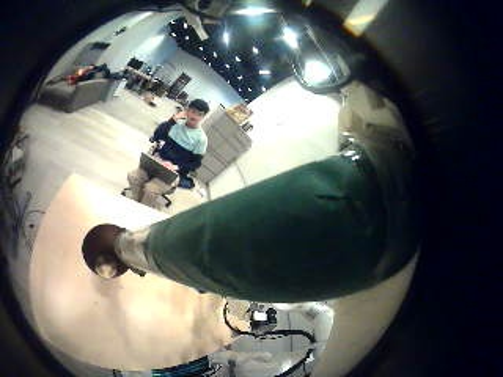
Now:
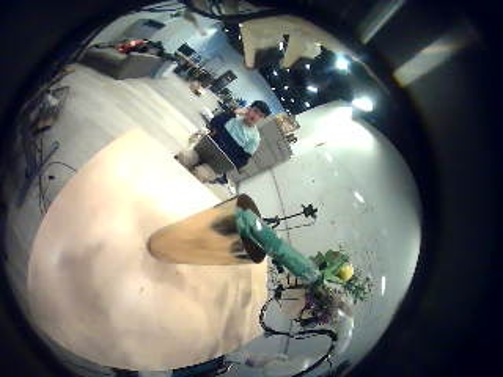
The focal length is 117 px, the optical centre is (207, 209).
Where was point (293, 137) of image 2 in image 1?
[248, 125]
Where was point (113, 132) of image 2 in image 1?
[73, 169]
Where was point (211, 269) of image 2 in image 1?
[161, 280]
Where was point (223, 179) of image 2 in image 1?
[190, 184]
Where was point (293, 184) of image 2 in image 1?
[257, 171]
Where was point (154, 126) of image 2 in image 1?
[110, 151]
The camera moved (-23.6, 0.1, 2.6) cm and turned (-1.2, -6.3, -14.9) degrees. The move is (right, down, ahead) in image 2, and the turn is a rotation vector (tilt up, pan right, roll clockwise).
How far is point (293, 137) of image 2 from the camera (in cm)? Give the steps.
In image 1: (248, 125)
Lens distortion: too large to triangulate
Estimated depth ≈ 157.8 cm
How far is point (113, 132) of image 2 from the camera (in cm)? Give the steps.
In image 1: (73, 169)
Lens distortion: too large to triangulate
Estimated depth ≈ 87.1 cm
